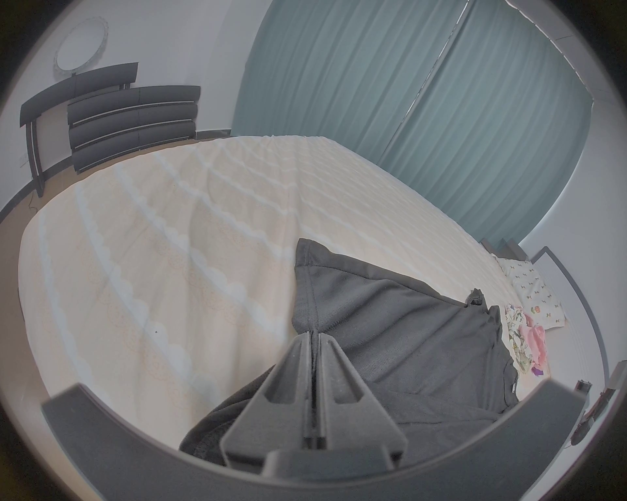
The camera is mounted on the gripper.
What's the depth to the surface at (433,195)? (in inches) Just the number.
47.2
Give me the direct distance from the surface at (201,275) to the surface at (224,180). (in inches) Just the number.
7.9
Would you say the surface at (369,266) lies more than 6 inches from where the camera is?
Yes
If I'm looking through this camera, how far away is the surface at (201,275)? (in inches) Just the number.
5.8
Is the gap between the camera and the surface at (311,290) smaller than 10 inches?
Yes
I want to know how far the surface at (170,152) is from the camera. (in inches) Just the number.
9.5
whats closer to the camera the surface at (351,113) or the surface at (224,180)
surface at (224,180)
